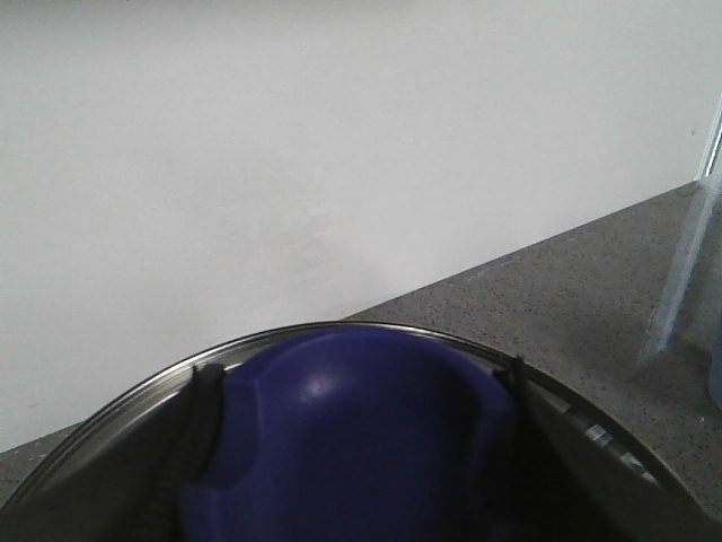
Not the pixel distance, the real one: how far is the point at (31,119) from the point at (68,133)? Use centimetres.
As the crow flies, the point at (31,119) to the point at (68,133) is 1.8 cm.
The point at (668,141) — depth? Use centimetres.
Relative to the camera, the point at (668,141) sits at a depth of 57.9 cm.
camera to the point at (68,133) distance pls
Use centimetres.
From where the picture was taken, the point at (68,133) is about 28.6 cm away.
